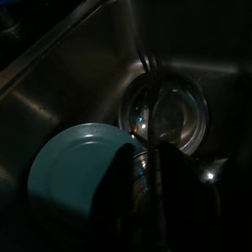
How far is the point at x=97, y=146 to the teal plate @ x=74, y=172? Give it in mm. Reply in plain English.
The distance of the point at x=97, y=146 from the teal plate @ x=74, y=172 is about 63 mm.
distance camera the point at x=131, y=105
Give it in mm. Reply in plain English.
The point at x=131, y=105 sits 431 mm from the camera.
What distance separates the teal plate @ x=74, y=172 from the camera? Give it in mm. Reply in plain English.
The z-distance from the camera to the teal plate @ x=74, y=172 is 378 mm.
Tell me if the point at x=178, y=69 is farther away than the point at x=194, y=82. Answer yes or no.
Yes.
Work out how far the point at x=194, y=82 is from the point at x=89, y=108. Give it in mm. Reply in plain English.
Between the point at x=194, y=82 and the point at x=89, y=108, the distance is 220 mm.
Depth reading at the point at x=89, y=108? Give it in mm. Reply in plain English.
The distance between the lens and the point at x=89, y=108 is 451 mm.
